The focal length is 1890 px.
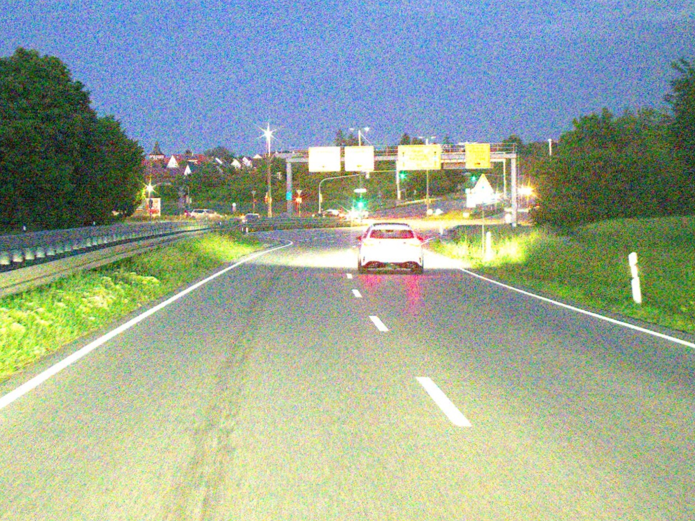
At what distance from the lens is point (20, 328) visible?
737 inches

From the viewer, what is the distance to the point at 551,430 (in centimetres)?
1358

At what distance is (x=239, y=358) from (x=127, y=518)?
35.1 ft

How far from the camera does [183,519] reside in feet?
31.2

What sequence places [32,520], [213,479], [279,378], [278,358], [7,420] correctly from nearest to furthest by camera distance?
1. [32,520]
2. [213,479]
3. [7,420]
4. [279,378]
5. [278,358]

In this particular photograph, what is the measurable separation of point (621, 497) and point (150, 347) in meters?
11.8

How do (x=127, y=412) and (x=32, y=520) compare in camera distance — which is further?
(x=127, y=412)

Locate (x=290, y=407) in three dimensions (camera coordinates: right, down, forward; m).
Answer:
(-0.46, 1.16, 15.03)

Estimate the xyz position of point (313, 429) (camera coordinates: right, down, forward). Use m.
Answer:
(-0.24, 1.20, 13.44)

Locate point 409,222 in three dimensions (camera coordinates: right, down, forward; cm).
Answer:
(174, -105, 5275)

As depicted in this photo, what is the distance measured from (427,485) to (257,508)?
132 centimetres

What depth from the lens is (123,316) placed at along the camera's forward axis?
26.7m

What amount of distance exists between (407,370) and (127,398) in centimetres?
386

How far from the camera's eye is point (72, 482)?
1071 cm

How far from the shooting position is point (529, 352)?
21.3 m

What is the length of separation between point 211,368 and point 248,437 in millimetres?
5979

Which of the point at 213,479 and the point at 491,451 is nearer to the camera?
the point at 213,479

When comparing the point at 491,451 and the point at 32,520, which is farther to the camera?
the point at 491,451

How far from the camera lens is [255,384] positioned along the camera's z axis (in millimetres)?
17052

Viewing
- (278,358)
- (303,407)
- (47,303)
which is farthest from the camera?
(47,303)

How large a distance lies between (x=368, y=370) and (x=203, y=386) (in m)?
2.26

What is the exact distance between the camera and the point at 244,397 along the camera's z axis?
1575 cm

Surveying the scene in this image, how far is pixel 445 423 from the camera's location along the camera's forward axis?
45.9ft
